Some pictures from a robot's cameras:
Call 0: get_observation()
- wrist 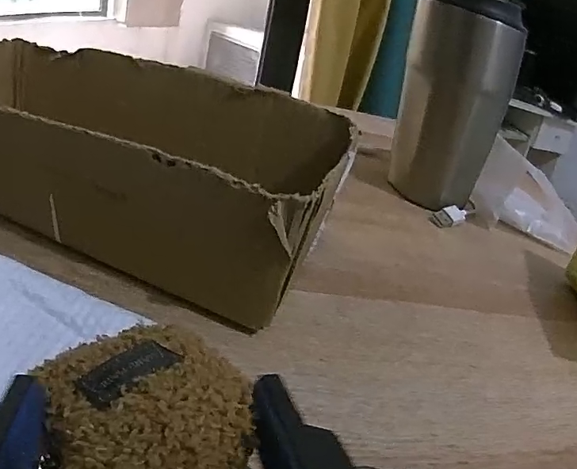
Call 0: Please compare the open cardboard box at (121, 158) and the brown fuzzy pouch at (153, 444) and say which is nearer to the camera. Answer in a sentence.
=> The brown fuzzy pouch sits closer.
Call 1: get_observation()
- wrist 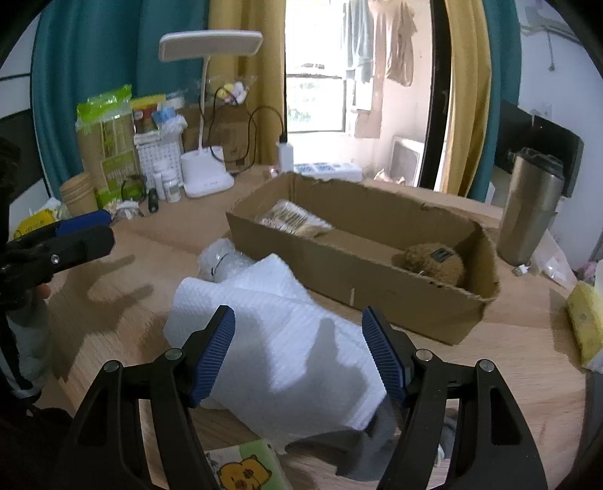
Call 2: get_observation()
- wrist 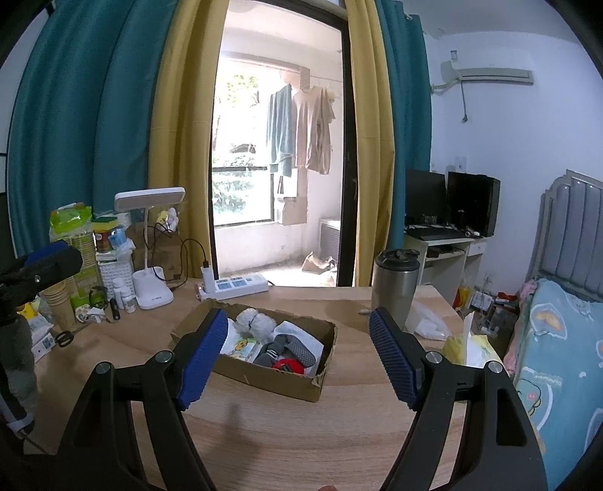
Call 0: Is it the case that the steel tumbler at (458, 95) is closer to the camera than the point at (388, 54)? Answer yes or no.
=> yes
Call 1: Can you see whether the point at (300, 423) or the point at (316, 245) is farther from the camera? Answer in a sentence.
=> I think the point at (316, 245).
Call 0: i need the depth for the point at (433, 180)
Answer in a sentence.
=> It's roughly 14.2 inches from the lens.
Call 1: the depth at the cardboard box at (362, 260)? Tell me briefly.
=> Maybe 6.3 inches.
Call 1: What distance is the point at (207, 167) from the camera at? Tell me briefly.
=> Around 17.0 inches.
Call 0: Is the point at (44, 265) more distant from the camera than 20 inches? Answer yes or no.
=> no
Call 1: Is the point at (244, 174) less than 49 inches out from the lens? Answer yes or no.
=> yes
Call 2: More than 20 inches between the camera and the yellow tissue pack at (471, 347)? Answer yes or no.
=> no
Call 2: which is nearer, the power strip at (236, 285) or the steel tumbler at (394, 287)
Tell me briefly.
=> The steel tumbler.
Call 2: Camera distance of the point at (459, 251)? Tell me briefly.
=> Estimated at 51.4 inches.
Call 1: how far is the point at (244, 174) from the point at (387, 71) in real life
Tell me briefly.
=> roughly 59.1 inches
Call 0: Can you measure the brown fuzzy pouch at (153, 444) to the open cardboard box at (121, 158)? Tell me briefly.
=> Looks like 4.7 inches.
